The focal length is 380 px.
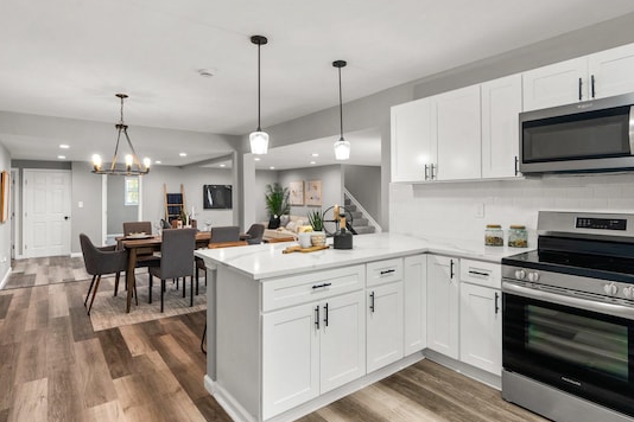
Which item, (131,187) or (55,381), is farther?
(131,187)

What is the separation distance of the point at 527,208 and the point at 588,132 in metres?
0.78

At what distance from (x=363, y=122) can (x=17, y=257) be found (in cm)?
852

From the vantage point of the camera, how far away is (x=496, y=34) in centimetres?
261

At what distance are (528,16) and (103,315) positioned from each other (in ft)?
15.8

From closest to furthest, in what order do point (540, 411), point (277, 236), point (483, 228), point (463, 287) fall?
point (540, 411), point (463, 287), point (483, 228), point (277, 236)

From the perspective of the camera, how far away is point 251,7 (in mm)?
2281

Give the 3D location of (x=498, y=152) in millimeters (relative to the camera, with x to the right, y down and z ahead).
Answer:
(1314, -428, 2680)

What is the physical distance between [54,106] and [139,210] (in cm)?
564

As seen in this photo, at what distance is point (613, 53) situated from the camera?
6.85 feet

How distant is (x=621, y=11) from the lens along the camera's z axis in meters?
2.24

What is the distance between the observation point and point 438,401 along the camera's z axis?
240 cm

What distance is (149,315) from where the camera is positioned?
4284mm

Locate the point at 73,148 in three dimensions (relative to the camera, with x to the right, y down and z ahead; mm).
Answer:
(-4235, -1094, 6722)

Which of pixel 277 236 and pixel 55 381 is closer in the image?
pixel 55 381

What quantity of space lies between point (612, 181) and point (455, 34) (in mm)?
1435

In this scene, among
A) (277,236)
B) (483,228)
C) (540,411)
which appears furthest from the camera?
(277,236)

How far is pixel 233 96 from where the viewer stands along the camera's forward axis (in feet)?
14.0

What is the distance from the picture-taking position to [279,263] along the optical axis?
2213 mm

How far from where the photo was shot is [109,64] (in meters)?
3.24

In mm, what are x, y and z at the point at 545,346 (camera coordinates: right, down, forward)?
(1313, 778, 2148)

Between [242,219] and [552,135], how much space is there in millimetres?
5401

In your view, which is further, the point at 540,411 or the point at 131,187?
the point at 131,187
